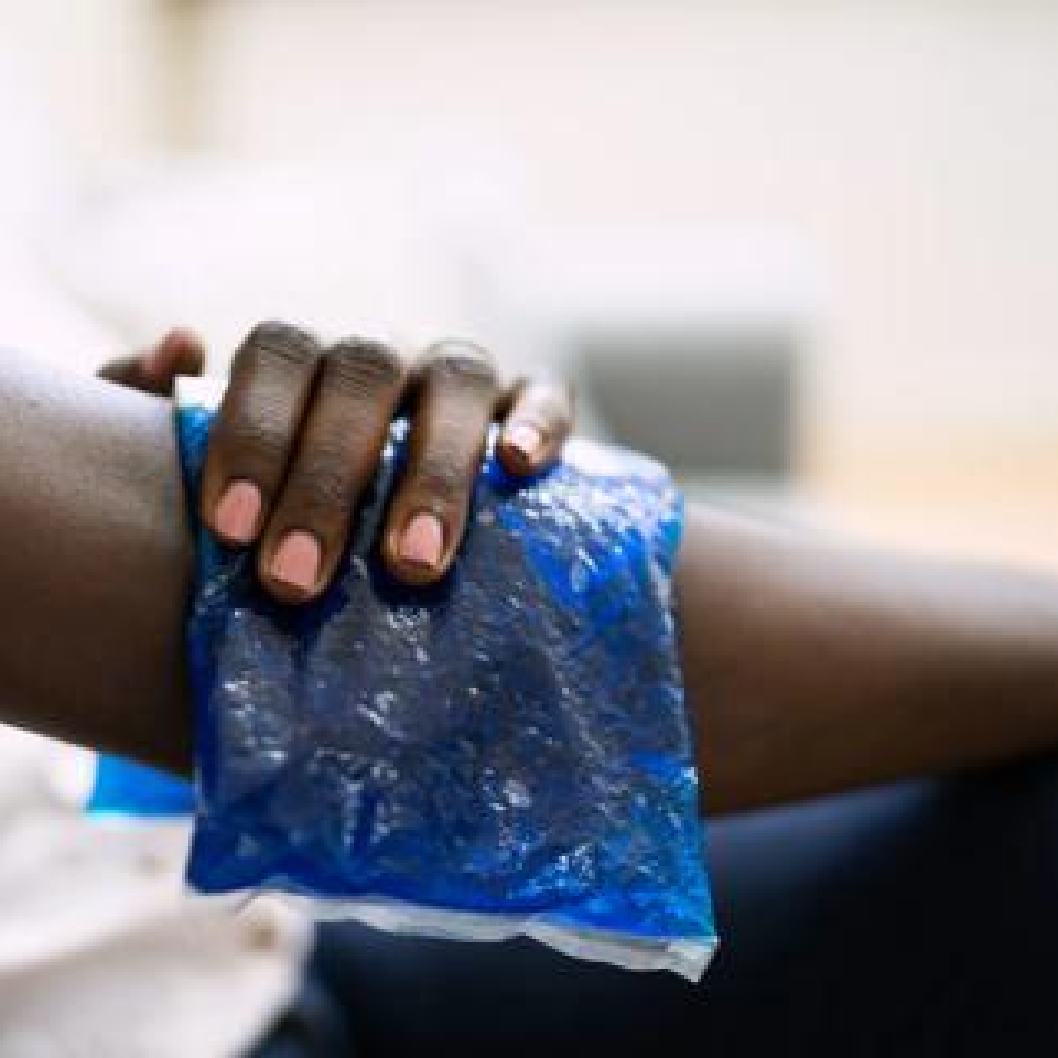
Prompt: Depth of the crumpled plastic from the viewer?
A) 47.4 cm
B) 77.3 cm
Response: A

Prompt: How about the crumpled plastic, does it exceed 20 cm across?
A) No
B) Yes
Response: A

